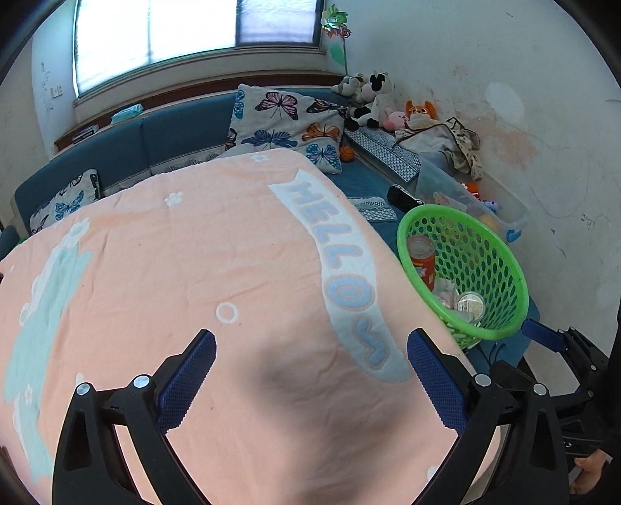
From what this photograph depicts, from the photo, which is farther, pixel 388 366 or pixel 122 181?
pixel 122 181

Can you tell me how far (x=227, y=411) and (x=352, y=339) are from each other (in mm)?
145

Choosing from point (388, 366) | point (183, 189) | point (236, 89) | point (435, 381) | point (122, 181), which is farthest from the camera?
point (236, 89)

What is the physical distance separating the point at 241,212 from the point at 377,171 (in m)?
0.937

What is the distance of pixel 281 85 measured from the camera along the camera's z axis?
3.829 feet

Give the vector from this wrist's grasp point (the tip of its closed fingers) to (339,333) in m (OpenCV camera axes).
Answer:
(0.032, 0.038, 0.114)

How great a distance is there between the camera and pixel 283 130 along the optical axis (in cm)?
99.8

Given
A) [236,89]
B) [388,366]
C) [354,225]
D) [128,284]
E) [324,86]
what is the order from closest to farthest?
[388,366], [128,284], [354,225], [236,89], [324,86]

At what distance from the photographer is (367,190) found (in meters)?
0.992

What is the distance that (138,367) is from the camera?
0.191 metres

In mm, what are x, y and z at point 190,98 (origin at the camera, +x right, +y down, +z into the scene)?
(-681, -949, 990)

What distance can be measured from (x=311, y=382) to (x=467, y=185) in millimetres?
977

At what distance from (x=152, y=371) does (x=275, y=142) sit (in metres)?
1.059

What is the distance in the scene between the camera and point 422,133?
85.8 cm

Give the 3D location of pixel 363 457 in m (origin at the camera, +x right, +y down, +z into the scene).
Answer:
(0.048, 0.173, 0.159)

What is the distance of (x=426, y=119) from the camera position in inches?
32.93

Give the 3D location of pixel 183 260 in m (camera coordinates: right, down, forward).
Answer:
(-0.171, -0.005, 0.290)

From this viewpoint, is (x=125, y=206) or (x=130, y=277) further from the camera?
(x=125, y=206)

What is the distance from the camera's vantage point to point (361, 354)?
0.755ft

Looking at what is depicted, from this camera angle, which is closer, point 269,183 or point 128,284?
point 128,284

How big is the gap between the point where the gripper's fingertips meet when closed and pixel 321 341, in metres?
0.116

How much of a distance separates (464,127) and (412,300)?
901mm

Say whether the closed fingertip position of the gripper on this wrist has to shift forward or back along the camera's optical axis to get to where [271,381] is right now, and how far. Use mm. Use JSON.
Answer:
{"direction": "forward", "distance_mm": 74}

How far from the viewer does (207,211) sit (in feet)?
1.179

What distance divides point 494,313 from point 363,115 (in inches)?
44.33

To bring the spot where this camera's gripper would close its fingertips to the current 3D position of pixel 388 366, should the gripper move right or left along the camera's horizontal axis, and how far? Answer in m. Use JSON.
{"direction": "right", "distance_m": 0.081}

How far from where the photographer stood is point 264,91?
0.907 meters
